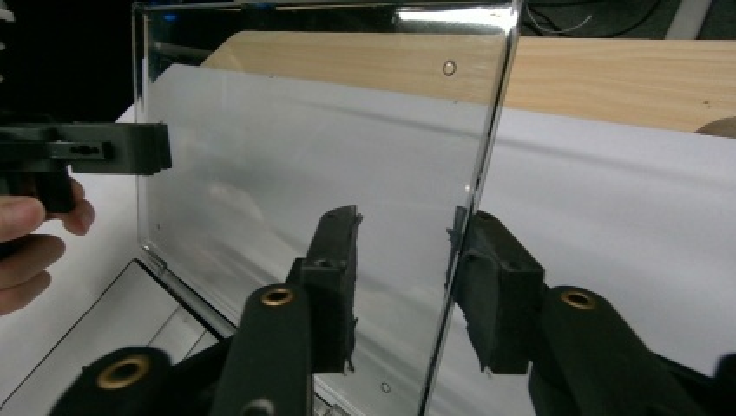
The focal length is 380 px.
Does pixel (26,203) lie farther from the camera than pixel (405,269)? Answer: yes
Out of pixel (26,383) and pixel (92,151), which one is the farther away? Answer: pixel (26,383)
Between pixel (665,123) and pixel (630,169), what's the distance? No need to be exact. Spell it out. Answer: six centimetres
